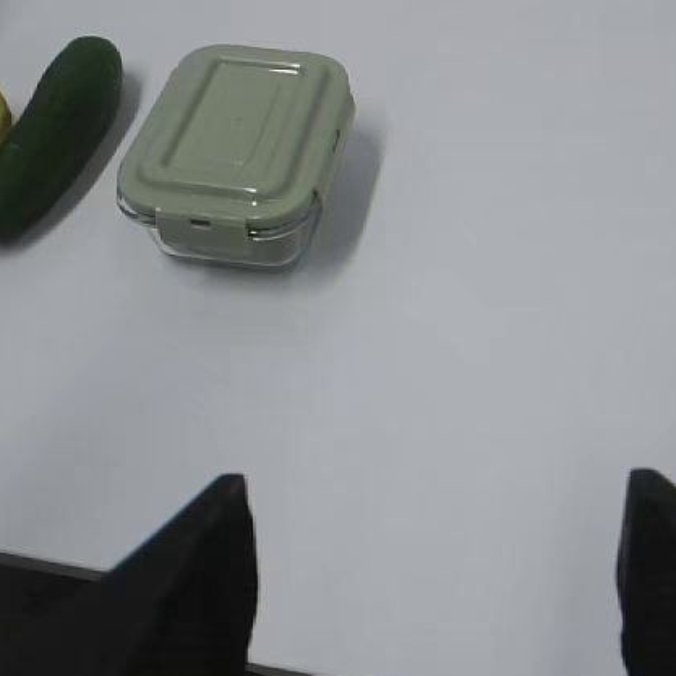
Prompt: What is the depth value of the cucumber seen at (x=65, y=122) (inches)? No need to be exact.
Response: 18 in

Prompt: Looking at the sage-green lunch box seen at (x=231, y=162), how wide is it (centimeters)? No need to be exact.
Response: 10 cm

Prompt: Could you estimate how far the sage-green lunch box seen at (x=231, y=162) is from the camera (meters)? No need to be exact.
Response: 0.41 m

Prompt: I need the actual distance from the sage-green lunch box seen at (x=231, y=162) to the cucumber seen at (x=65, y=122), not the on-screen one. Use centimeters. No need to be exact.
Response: 13 cm

